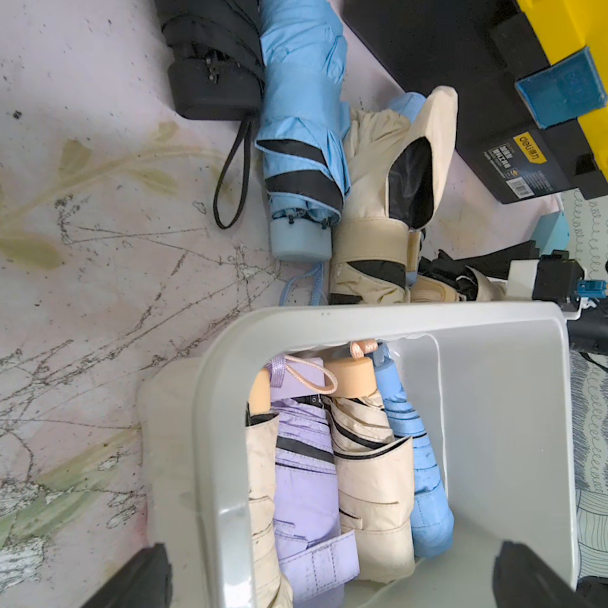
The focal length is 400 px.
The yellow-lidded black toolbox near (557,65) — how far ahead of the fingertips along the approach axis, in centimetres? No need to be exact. 33
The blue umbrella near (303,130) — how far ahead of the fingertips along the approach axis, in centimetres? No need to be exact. 23
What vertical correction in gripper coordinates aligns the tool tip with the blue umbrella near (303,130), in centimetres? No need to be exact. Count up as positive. +9
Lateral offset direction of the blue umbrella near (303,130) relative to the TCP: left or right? left
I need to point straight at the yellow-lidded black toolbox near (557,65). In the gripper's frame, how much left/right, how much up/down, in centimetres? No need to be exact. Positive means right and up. [+19, +13]
